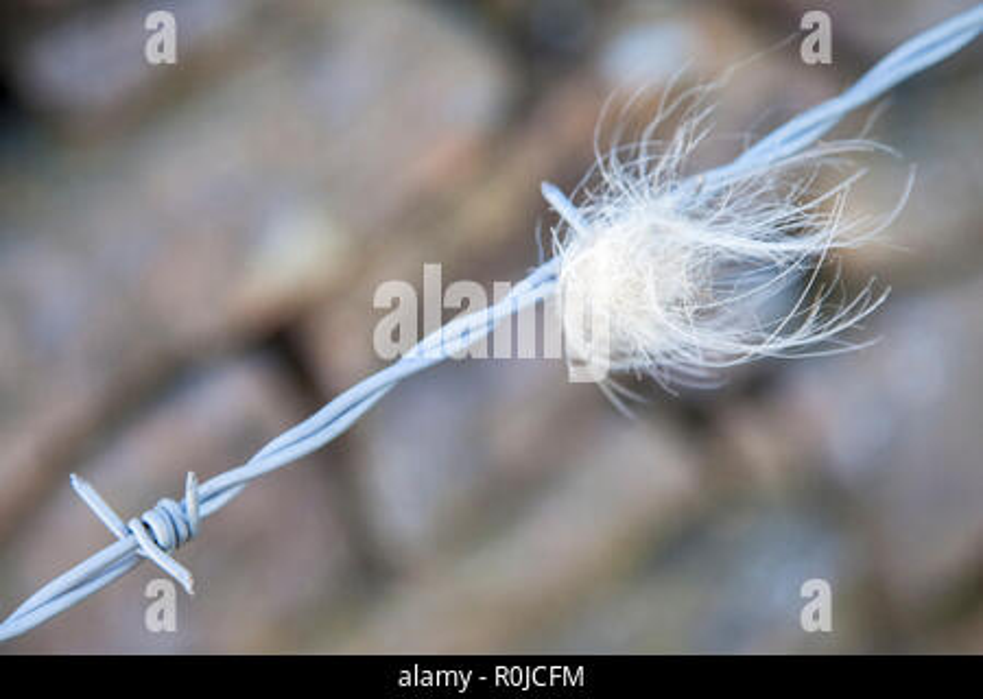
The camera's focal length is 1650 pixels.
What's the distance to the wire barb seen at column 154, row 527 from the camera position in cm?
From the lens, the wire barb seen at column 154, row 527 is about 26.5 centimetres away.

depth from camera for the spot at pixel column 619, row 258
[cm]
From the lens, the spot at pixel column 619, row 258 is about 28.4 centimetres away.

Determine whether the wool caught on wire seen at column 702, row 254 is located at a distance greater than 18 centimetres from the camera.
Yep.

